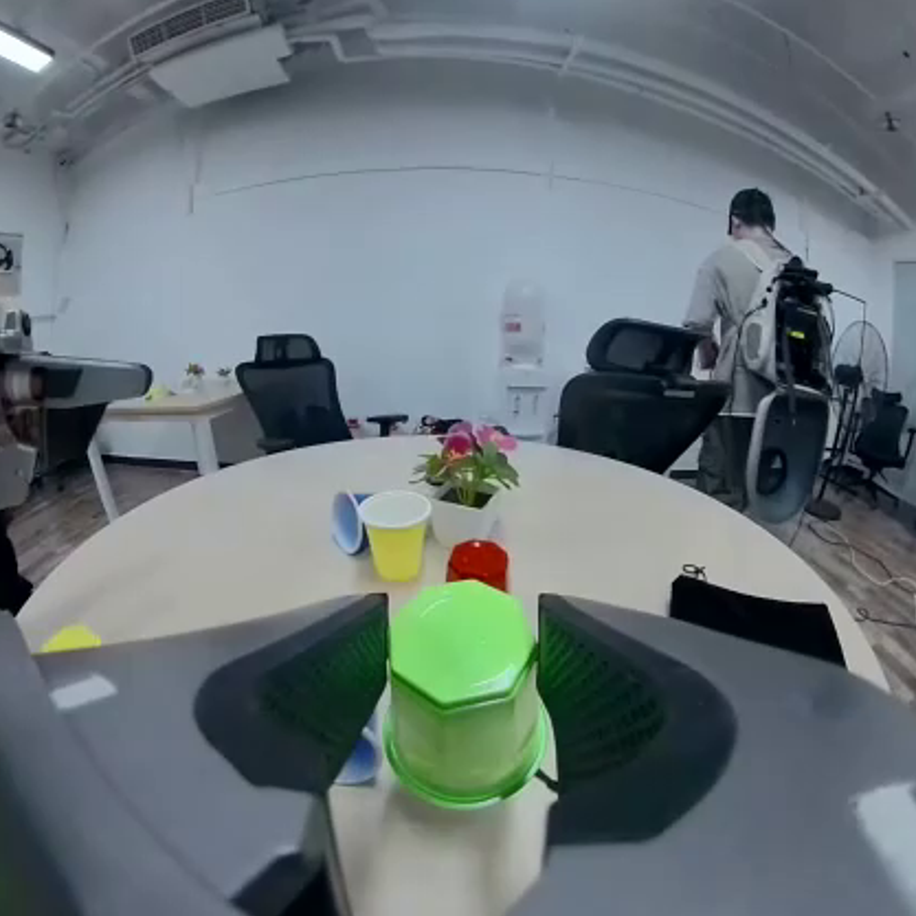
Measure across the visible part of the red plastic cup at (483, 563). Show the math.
True span ≈ 4.8 cm
Edge pixels: (448, 556), (508, 568)
Apparent span = √((508 − 448)² + (568 − 556)²) = 61 px
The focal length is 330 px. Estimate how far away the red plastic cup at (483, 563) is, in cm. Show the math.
Distance from the camera = focal length × true span ÷ apparent span = 330 × 4.8 ÷ 61 = 26.0 cm
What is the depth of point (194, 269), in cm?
185.7
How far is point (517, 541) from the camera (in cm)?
40.6
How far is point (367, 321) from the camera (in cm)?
203.8
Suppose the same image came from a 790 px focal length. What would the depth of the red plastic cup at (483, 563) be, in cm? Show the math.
Distance from the camera = focal length × true span ÷ apparent span = 790 × 4.8 ÷ 61 = 62.2 cm
